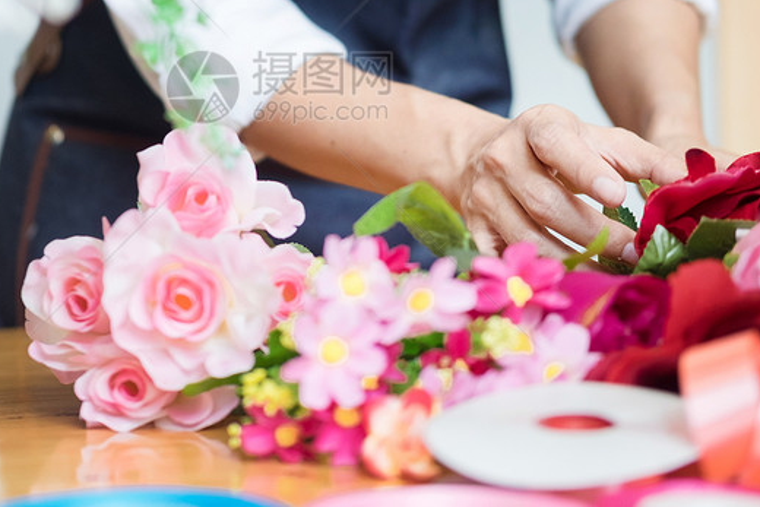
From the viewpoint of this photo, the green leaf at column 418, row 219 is 98.6 cm away.
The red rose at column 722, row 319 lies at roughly 87.0 cm from the camera.
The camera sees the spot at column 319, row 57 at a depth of 137.7 cm.
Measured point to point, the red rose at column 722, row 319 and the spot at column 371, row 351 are 17.5 cm apart.
